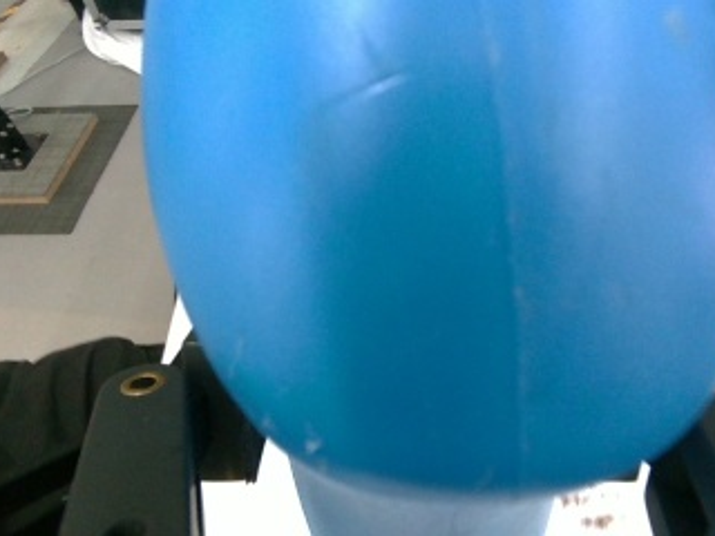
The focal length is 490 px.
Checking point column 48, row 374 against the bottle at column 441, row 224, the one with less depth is the bottle at column 441, row 224.
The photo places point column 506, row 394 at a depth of 0.051 m.
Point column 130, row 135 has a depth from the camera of 1.516 m.
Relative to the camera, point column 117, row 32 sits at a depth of 1.708 m.
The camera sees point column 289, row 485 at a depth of 0.254 m.
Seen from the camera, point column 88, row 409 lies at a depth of 0.378 m.
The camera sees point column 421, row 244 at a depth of 0.046 m.
